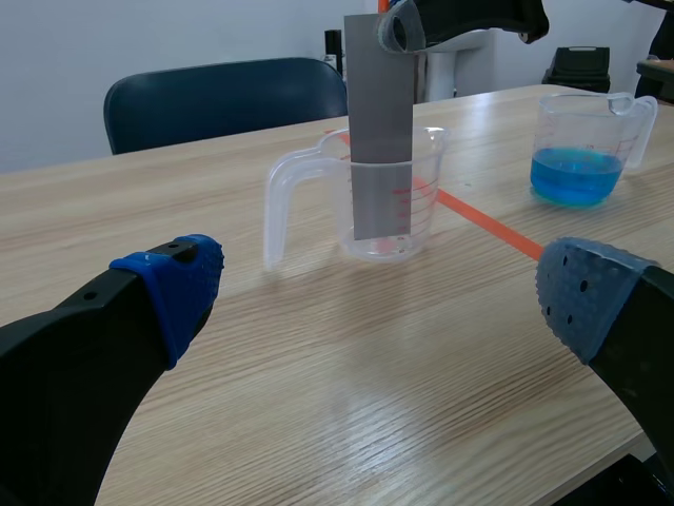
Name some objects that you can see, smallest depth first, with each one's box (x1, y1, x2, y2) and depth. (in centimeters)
1. clear plastic measuring cup: [264, 128, 448, 269]; 28.8 cm
2. orange tape strip: [339, 133, 543, 261]; 35.1 cm
3. clear plastic measuring cup: [531, 93, 657, 206]; 35.9 cm
4. blue liquid: [531, 149, 622, 206]; 38.0 cm
5. dark blue chair: [104, 58, 348, 154]; 63.2 cm

